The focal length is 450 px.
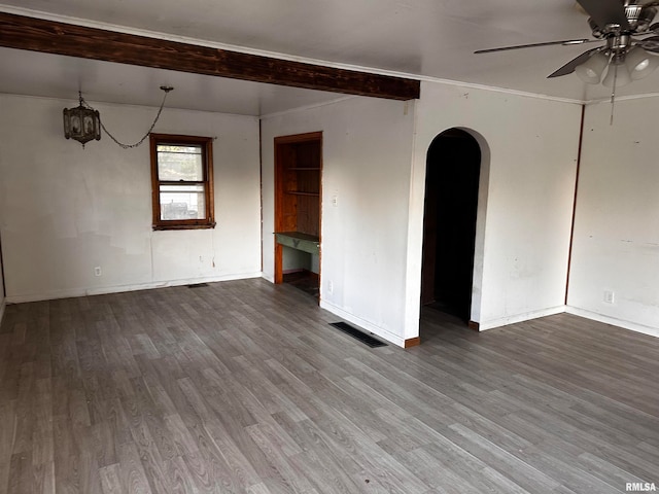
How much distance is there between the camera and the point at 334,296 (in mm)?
5289

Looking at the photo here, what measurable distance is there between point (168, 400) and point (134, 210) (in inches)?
139

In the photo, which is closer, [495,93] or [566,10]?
[566,10]

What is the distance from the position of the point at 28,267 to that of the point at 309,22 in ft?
15.9

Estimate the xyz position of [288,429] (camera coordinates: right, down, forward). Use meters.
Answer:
(-0.26, 1.16, 2.86)

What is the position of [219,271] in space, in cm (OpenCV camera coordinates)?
(-164, 36, 677)

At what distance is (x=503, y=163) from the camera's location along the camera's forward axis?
455 cm

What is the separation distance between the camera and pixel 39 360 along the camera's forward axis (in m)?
3.81

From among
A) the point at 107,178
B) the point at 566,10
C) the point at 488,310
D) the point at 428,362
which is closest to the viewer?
the point at 566,10

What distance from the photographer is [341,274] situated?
5.12m

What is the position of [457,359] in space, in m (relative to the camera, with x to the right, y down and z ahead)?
(1.13, 1.00, 3.99)

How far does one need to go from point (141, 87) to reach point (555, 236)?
15.6ft

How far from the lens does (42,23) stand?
95.9 inches

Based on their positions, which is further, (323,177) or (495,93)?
(323,177)

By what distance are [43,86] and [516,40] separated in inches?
180

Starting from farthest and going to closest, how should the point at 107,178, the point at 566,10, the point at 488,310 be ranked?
the point at 107,178 → the point at 488,310 → the point at 566,10

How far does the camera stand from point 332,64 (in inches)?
133

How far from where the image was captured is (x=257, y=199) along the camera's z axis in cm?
690

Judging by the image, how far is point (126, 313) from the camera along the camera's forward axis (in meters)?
5.14

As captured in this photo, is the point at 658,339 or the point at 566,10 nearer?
the point at 566,10

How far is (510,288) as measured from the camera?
4859 millimetres

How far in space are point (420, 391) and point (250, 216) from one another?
4262 millimetres

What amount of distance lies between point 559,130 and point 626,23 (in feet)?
10.5
